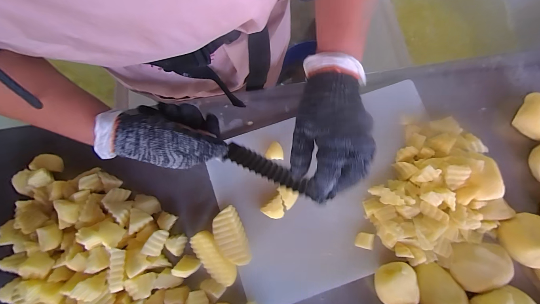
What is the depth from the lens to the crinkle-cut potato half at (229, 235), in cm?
33.9
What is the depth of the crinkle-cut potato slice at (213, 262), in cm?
33.7
